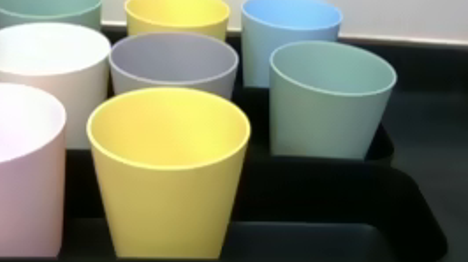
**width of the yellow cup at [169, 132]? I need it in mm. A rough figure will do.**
62 mm

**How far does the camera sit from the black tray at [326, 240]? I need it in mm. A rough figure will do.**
339 mm

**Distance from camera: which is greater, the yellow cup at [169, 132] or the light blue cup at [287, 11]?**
the light blue cup

